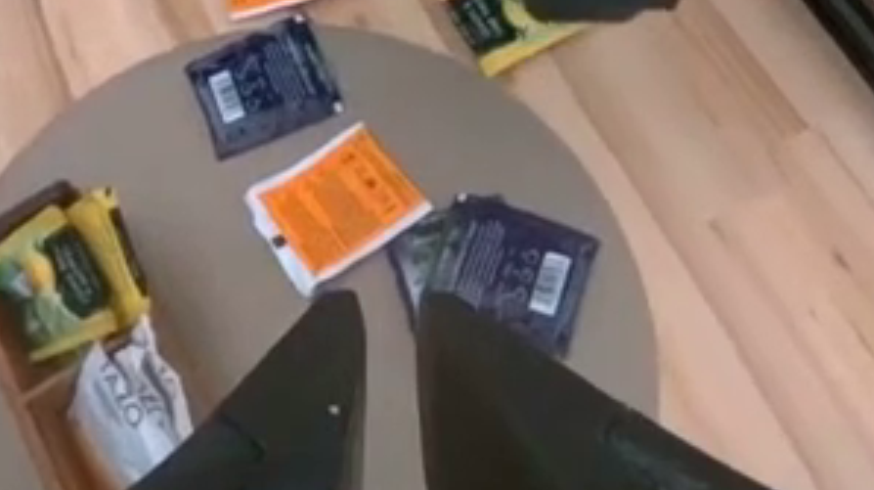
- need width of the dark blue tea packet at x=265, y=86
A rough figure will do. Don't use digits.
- Seven centimetres
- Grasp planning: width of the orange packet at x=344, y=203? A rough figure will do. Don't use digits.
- Eight centimetres
